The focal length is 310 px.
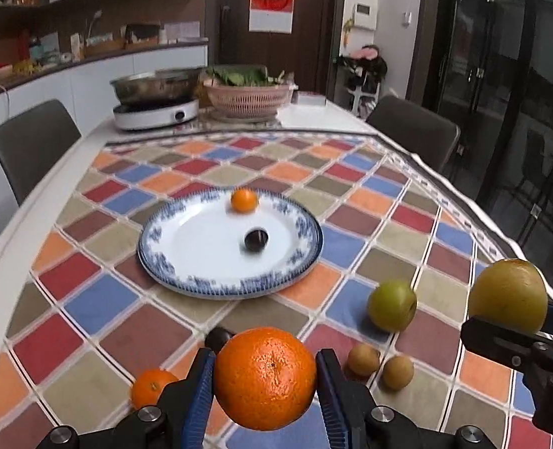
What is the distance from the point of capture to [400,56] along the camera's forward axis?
5.799 ft

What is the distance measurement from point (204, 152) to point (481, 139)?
1515 millimetres

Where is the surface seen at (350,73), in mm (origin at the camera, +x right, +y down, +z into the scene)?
(544, -1139, 2053)

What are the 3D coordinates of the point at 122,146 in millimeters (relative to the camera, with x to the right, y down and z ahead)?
(-359, -200, 655)

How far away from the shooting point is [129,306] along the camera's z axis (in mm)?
272

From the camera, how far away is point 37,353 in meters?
0.209

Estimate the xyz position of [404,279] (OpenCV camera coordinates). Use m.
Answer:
(0.150, 0.059, 0.334)

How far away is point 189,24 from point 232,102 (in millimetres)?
1514

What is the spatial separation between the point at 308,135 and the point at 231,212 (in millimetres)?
414

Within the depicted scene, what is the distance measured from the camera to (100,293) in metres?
0.282

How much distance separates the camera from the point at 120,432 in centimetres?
5.6

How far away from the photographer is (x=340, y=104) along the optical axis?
225.4 cm

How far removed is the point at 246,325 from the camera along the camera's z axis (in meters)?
0.266

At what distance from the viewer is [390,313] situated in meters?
0.248

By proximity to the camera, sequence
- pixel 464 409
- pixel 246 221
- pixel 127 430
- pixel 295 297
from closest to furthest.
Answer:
pixel 127 430 < pixel 464 409 < pixel 295 297 < pixel 246 221

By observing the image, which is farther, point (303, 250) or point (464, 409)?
point (303, 250)

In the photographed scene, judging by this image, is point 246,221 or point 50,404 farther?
point 246,221

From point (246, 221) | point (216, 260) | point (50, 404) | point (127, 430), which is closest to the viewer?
point (127, 430)

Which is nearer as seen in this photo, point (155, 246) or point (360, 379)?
point (360, 379)

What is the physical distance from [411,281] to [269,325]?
0.179 meters

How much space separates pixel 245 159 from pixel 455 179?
5.165ft

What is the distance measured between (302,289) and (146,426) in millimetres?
257

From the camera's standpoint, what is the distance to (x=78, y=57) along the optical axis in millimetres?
1460
